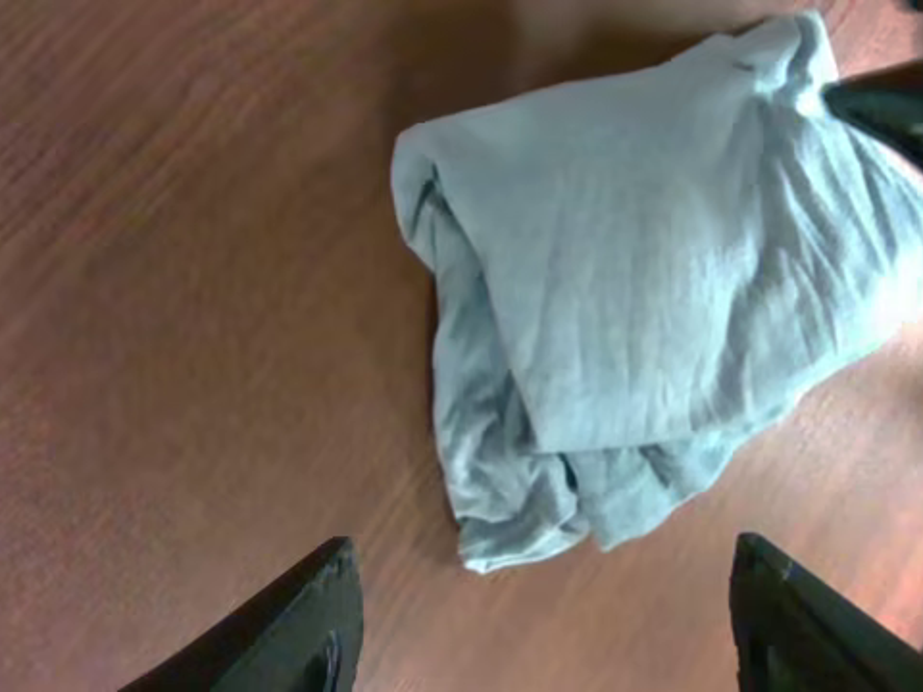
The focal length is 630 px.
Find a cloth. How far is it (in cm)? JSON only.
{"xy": [670, 237], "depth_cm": 25.3}
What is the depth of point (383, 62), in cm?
23.3
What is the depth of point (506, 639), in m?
0.271
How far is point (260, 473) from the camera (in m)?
0.225
